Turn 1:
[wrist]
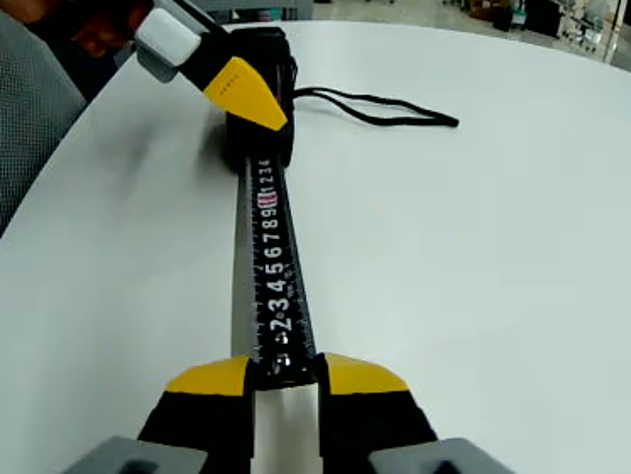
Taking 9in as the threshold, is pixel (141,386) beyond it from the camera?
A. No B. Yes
A. No
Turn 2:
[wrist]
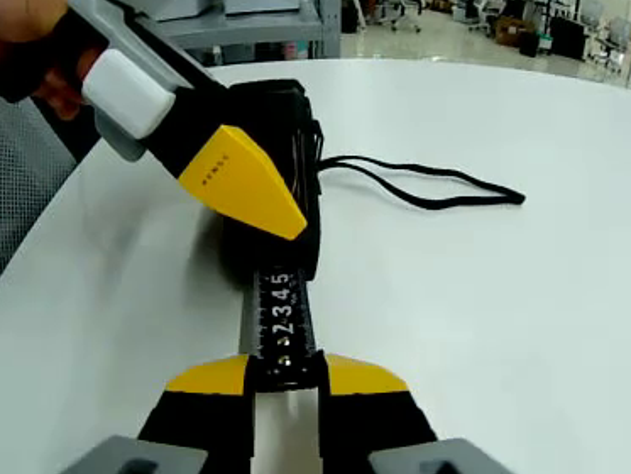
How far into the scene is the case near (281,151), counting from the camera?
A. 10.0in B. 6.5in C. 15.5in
B. 6.5in
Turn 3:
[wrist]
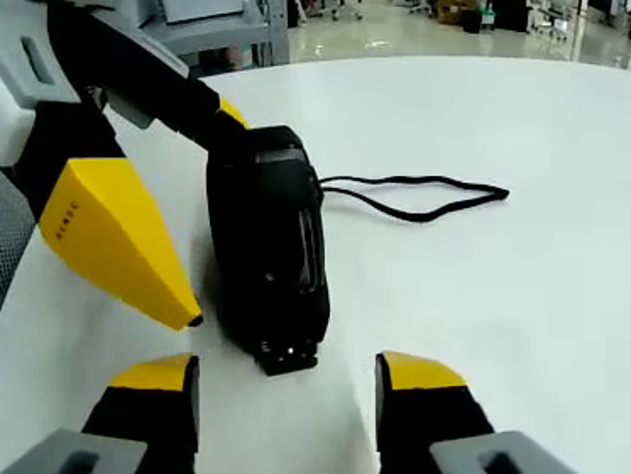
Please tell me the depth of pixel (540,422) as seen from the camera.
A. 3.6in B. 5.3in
B. 5.3in
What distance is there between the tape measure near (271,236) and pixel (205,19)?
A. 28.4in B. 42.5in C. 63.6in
B. 42.5in
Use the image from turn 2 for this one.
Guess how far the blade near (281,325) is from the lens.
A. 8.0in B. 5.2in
B. 5.2in
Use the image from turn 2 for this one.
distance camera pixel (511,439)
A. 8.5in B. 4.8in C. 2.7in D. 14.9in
B. 4.8in
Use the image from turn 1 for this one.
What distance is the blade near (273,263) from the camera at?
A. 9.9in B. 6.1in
B. 6.1in
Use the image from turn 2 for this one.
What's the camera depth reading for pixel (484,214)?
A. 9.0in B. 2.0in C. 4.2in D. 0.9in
A. 9.0in
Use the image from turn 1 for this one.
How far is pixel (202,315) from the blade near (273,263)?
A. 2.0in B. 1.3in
A. 2.0in
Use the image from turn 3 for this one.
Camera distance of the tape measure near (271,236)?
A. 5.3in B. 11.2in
A. 5.3in
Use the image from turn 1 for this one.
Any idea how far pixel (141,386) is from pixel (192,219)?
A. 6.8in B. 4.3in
B. 4.3in
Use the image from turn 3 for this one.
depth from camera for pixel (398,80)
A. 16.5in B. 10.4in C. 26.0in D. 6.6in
A. 16.5in
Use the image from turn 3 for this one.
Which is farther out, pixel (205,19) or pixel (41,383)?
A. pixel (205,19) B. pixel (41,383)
A. pixel (205,19)
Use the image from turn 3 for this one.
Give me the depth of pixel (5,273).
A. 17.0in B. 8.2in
B. 8.2in
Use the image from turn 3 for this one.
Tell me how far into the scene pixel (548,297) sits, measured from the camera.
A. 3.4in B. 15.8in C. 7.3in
C. 7.3in
